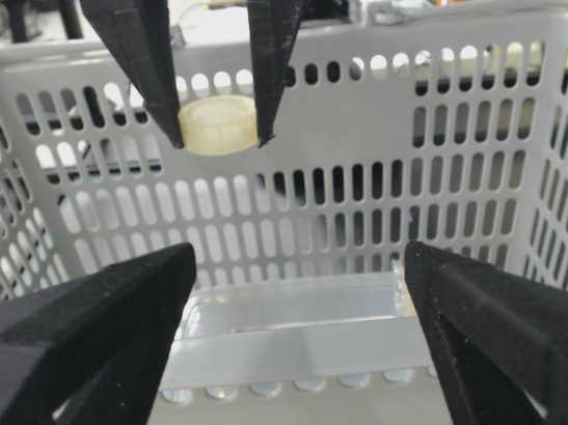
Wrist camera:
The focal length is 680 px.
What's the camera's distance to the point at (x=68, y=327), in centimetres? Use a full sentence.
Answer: Measured from the camera, the point at (x=68, y=327) is 9.3 cm away.
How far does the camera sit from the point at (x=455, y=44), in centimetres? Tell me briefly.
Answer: The camera depth at the point at (x=455, y=44) is 35.0 cm.
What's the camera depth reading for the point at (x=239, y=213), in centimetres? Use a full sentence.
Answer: The point at (x=239, y=213) has a depth from the camera of 40.7 cm.
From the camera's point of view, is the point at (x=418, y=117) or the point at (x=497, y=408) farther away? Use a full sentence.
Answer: Comparing the point at (x=497, y=408) with the point at (x=418, y=117), the object at greater depth is the point at (x=418, y=117).
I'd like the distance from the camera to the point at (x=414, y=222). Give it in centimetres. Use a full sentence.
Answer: Judging by eye, the point at (x=414, y=222) is 43.5 cm from the camera.
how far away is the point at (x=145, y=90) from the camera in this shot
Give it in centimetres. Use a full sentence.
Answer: The point at (x=145, y=90) appears at a camera distance of 23.8 cm.
